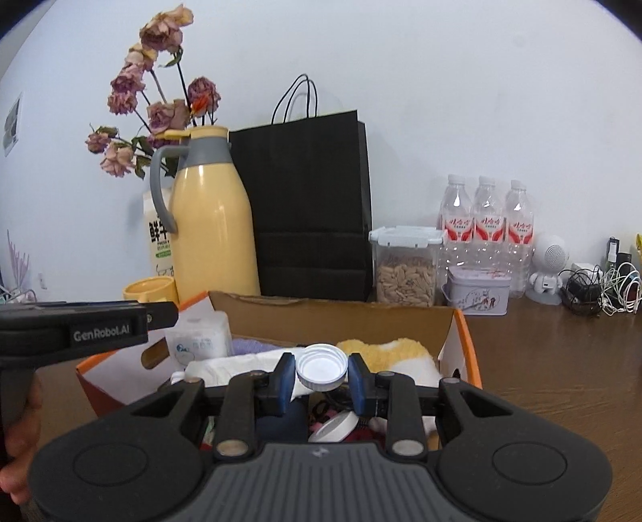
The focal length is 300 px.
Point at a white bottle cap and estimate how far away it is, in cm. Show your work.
Position in the image: (322, 365)
Edges: (321, 343), (321, 391)
Size in pixels = 391 − 343 = 48 px
Physical size ≈ 2.2 cm
Distance from the camera = focal length × physical size ÷ size in pixels = 300 × 2.2 ÷ 48 = 13.8 cm
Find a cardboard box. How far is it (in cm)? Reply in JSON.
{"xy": [114, 379], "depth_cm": 24.0}
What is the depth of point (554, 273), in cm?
45.3
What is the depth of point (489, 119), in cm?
44.2
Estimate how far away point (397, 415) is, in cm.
7.0
